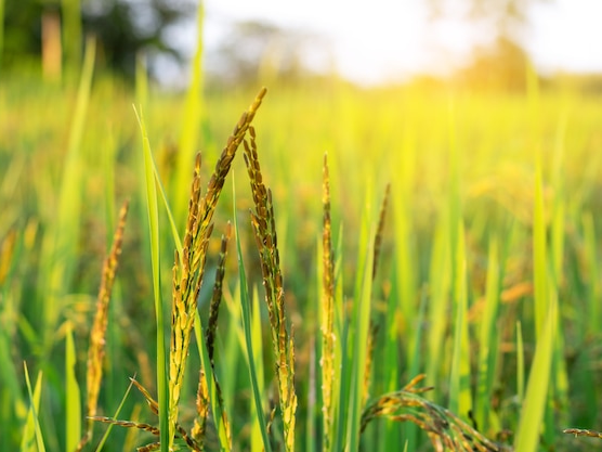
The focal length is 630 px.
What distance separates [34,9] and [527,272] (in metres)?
15.9

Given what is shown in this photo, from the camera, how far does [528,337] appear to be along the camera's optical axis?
126 cm

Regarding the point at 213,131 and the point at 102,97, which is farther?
the point at 213,131

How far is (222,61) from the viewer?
39857 mm

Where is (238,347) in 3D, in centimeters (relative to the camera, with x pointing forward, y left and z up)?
(81, 8, -16)

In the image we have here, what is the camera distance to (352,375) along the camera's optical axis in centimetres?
45

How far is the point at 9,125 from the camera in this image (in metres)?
4.19

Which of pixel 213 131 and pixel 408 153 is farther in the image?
pixel 213 131

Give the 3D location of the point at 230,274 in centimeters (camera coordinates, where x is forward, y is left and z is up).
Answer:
(135, 15, -10)

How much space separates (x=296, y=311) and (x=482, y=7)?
26346 millimetres

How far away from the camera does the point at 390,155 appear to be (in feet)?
5.18

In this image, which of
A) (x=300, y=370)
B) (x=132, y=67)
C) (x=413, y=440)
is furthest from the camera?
(x=132, y=67)

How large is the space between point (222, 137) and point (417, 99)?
1.56 metres

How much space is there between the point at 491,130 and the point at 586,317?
2.93 m

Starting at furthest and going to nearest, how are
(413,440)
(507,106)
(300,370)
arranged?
(507,106), (300,370), (413,440)

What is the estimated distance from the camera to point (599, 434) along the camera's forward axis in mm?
354

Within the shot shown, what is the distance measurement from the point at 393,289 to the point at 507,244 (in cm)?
20

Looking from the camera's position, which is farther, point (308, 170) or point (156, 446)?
point (308, 170)

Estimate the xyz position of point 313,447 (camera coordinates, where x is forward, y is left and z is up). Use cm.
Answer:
(50, -1, -18)

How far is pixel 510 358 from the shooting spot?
1060mm

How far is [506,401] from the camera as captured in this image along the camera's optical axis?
0.72m

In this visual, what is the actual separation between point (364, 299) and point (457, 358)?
5.1 inches

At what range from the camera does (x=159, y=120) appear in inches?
91.9
